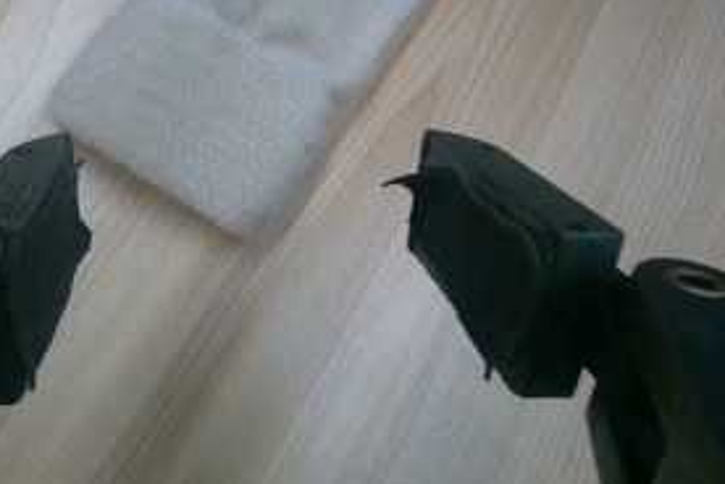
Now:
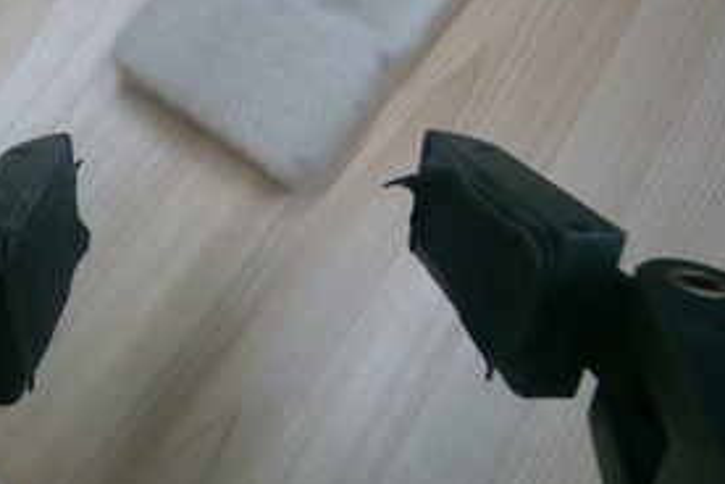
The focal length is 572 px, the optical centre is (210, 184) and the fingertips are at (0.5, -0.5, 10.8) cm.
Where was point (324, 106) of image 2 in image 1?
[273, 151]
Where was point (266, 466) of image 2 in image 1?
out of view
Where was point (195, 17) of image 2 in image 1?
[133, 63]
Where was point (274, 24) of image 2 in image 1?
[216, 67]
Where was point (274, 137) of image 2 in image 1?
[220, 189]
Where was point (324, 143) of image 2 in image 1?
[275, 191]
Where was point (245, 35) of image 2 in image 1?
[186, 81]
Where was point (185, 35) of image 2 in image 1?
[122, 84]
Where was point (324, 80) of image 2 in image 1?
[271, 123]
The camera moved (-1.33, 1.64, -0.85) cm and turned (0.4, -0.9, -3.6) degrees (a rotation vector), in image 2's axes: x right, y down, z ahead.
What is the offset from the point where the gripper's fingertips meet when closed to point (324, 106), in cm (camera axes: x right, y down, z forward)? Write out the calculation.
In image 1: (273, 151)
Lens distortion: small
With the camera's turn undone = (273, 151) rotated by (-0.4, 0.9, 3.6) degrees = (284, 159)
Parallax in y = 159 − 106 = 53 px
Pixels from centre = 159 − 184 = -25 px
Depth = (focal length × move down − pixels from centre × move ahead) / parallax = (572 × 1.64 − (-25) × (-0.85)) / 53 = (938.08 − 21.25) / 53 = 916.83 / 53 = 17.3 cm
Right of the camera = (x − centre x) × depth / focal length = (324 − 210) × 17.3 / 572 = 3.4 cm
Down from the camera = (y − centre y) × depth / focal length = (106 − 184) × 17.3 / 572 = -2.4 cm
From the fingertips = (right, down, depth) − fingertips = (3.4, -2.4, 17.3) − (0.5, -0.5, 10.8) = (2.9, -1.9, 6.5) cm
Between the fingers? no
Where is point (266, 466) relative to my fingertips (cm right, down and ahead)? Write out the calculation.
In image 1: out of view, so can't triangulate
Depth by eye ≈ 14.9 cm
Right of the camera = (x − centre x) × depth / focal length = (266 − 210) × 14.9 / 572 = 1.5 cm
Down from the camera = (y − centre y) × depth / focal length = (466 − 184) × 14.9 / 572 = 7.3 cm
From the fingertips = (right, down, depth) − fingertips = (1.5, 7.3, 14.9) − (0.5, -0.5, 10.8) = (1.0, 7.8, 4.1) cm
Between the fingers? no
